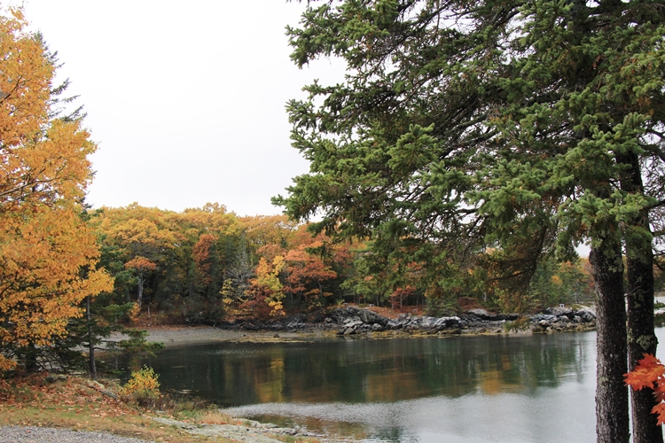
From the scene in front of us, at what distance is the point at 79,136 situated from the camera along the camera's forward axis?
313 inches

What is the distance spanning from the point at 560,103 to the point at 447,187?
1509 mm

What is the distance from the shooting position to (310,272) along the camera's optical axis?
1987 inches

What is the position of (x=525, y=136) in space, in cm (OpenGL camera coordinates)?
(208, 91, -504)

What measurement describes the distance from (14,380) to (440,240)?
13.0 m

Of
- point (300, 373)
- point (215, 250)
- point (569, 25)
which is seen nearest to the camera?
point (569, 25)

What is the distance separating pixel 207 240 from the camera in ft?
179

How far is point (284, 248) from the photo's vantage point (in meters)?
55.8

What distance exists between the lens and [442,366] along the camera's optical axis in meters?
25.3

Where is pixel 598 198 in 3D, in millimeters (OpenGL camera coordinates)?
(2330, 198, -4105)

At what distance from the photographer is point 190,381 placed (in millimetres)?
23359

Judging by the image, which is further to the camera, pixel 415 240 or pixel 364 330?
pixel 364 330

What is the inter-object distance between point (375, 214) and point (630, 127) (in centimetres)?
295

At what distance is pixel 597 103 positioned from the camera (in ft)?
16.1

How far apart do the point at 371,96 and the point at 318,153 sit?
1.35m

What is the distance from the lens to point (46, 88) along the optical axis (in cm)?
835

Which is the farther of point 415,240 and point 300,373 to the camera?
point 300,373

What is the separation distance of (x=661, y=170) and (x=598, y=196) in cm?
232

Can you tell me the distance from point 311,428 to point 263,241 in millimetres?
44483

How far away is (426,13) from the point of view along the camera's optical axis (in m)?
6.77

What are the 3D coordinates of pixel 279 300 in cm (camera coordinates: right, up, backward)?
(-594, -894, -5269)

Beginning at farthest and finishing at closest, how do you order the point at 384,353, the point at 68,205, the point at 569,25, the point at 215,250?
the point at 215,250, the point at 384,353, the point at 68,205, the point at 569,25

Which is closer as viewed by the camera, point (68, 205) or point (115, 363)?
point (68, 205)
